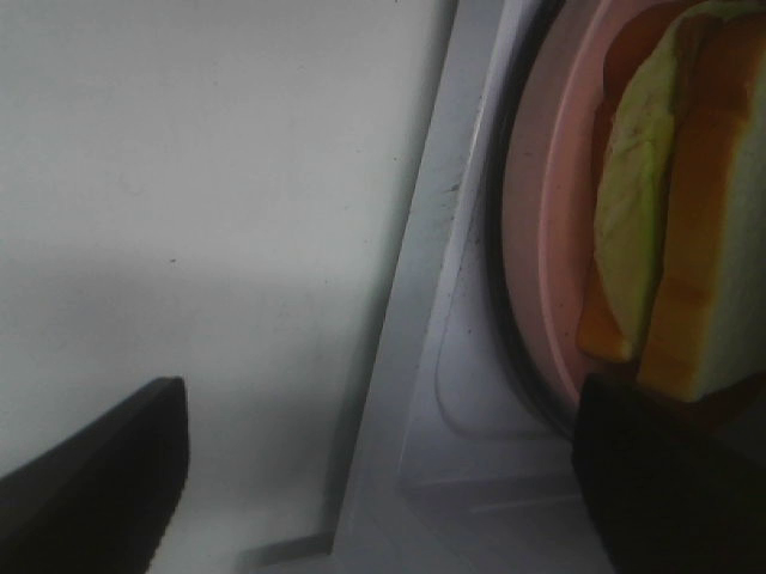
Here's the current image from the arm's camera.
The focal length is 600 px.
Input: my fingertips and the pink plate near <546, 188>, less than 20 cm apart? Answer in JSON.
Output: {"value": true}
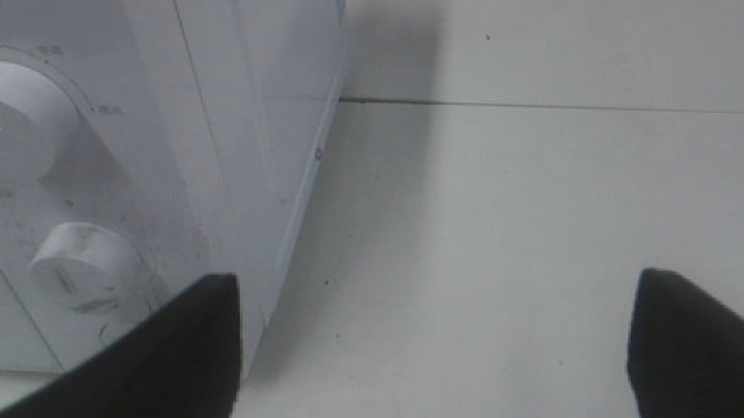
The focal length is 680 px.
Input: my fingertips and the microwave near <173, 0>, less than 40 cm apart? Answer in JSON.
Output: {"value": true}
